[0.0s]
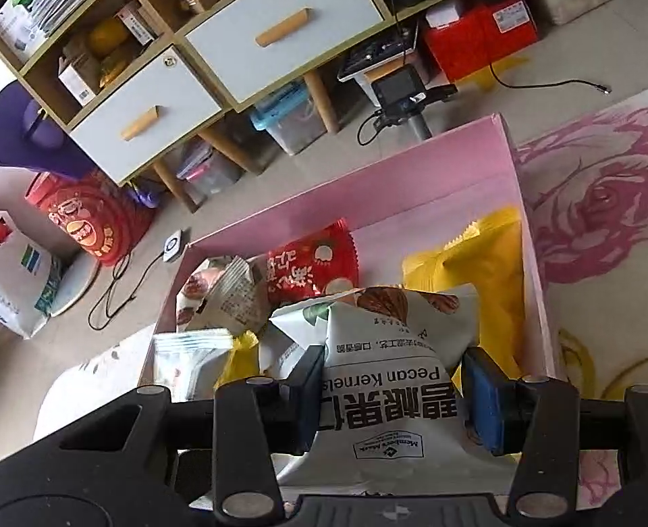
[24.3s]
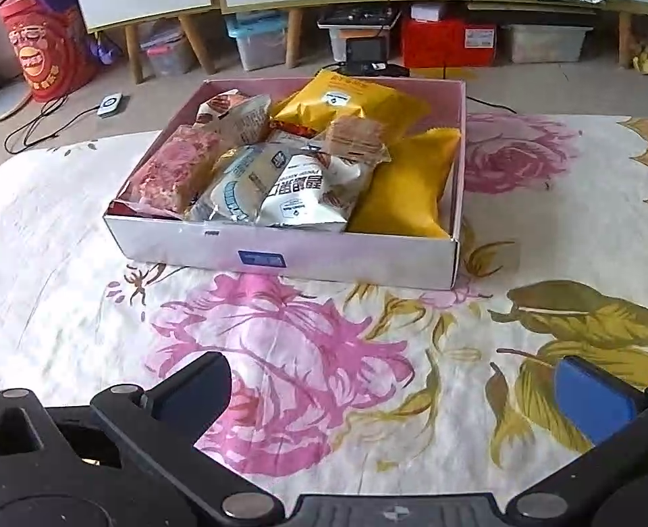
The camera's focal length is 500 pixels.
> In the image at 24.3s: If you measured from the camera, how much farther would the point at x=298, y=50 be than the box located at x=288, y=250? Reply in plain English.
Along the depth axis, the point at x=298, y=50 lies beyond the box located at x=288, y=250 by 34.0 inches.
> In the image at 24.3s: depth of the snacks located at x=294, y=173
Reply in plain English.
Relative to the camera, the snacks located at x=294, y=173 sit at a depth of 12.4 inches.
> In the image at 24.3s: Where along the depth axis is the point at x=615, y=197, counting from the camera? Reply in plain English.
The camera depth at the point at x=615, y=197 is 13.8 inches.
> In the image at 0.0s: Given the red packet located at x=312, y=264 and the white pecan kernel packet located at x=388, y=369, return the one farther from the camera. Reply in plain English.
For the red packet located at x=312, y=264 versus the white pecan kernel packet located at x=388, y=369, the deeper object is the red packet.
